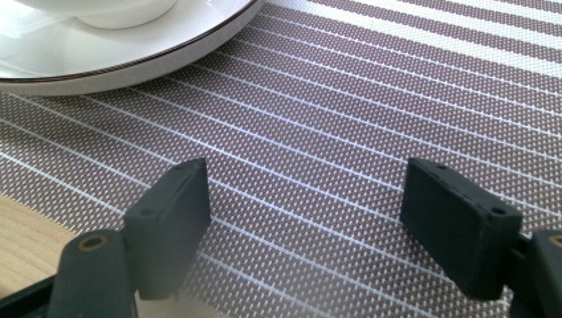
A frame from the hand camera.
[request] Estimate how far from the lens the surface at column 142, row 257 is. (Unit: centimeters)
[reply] 6.1
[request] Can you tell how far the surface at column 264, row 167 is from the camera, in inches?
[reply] 4.5
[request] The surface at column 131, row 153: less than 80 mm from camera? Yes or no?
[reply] No
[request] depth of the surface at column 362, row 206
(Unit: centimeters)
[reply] 10.7
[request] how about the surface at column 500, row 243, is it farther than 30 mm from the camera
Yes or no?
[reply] Yes
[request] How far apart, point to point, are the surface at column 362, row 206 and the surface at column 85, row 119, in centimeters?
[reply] 12.5
